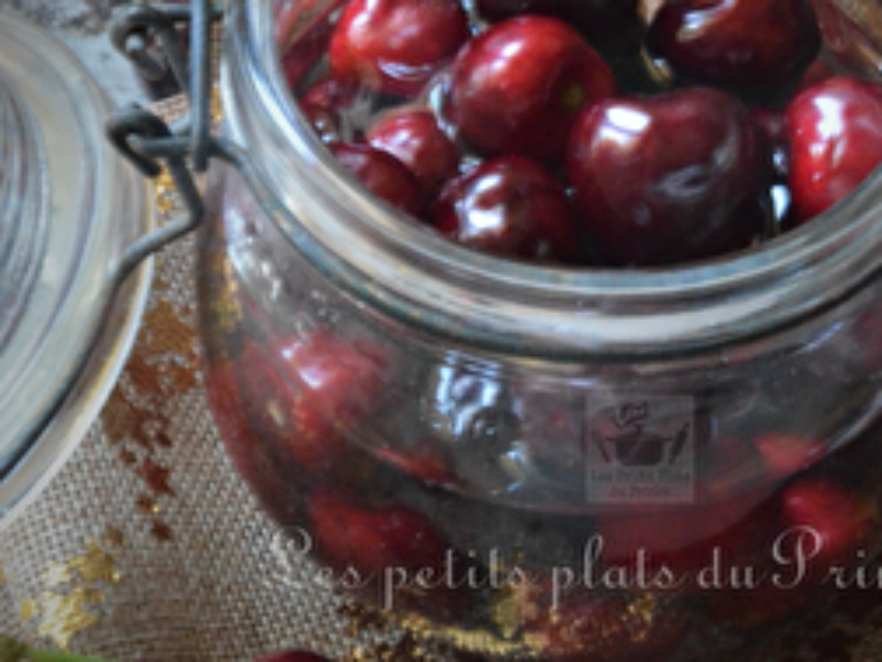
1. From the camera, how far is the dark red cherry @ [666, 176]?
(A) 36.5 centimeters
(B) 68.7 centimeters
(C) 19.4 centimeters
A
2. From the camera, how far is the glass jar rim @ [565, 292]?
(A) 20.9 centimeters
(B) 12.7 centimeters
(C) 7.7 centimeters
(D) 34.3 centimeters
D
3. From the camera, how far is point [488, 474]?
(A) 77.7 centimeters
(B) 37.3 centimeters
B
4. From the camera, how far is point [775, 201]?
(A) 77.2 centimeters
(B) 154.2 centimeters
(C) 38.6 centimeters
C
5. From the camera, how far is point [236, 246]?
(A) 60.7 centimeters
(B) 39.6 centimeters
B
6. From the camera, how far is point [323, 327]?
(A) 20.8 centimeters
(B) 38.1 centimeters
B
